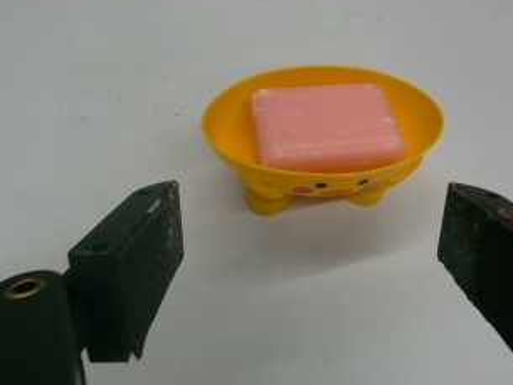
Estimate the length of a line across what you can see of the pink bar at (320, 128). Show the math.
Physical size: about 7.3 cm
Endpoints: (256, 132), (397, 124)
Size in the image = sqrt((397 - 256)^2 + (132 - 124)^2) = 141 px
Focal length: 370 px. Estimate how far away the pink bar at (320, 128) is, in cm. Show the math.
Distance = focal length * physical size / size in the image = 370 * 7.3 / 141 = 19.2 cm
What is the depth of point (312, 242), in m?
0.212
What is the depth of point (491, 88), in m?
0.296
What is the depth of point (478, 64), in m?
0.311
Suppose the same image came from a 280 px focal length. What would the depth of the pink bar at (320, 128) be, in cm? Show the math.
Distance = focal length * physical size / size in the image = 280 * 7.3 / 141 = 14.5 cm
